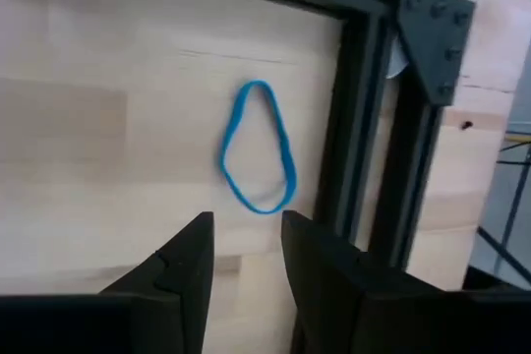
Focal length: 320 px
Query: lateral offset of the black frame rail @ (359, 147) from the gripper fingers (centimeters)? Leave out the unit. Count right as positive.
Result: 6.8
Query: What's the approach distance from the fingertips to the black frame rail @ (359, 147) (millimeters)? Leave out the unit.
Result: 88
